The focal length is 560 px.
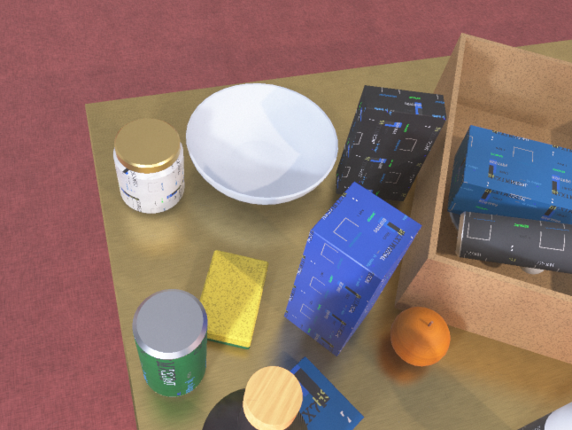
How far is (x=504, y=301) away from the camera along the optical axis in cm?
59.3

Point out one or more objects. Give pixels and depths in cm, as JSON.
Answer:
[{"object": "bottle", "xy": [258, 425], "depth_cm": 29.4}, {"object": "box", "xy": [530, 181], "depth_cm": 66.4}, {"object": "can", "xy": [172, 341], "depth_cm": 48.6}]

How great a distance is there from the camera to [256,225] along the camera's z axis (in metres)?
0.71

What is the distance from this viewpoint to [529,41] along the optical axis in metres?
2.18

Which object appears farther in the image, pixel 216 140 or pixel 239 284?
pixel 216 140

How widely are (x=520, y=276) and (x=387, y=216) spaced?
0.975 feet

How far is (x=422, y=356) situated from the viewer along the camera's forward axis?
0.59 metres

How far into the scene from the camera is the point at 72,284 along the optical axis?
1.39m

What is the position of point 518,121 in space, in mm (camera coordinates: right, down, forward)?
(357, -143, 868)

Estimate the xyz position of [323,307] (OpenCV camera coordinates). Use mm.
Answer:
(38, 93, 568)

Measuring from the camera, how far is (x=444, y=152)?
2.141ft

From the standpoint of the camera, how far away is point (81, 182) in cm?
156.2

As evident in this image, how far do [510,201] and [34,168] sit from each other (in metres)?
1.34

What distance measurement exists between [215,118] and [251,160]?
7.6cm

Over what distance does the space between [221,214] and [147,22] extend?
4.889 ft

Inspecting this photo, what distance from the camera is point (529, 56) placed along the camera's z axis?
0.78 m

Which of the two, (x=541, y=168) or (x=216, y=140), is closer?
(x=541, y=168)

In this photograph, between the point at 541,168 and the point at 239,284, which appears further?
the point at 541,168
